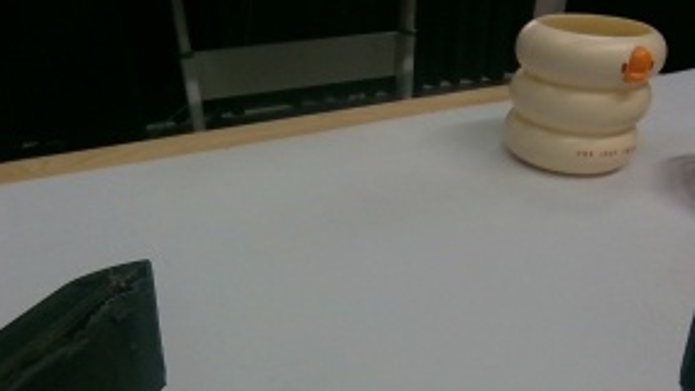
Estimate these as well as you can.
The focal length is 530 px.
<question>What width must the gripper clear to close on the cup? Round it.</question>
<answer>10 cm.</answer>
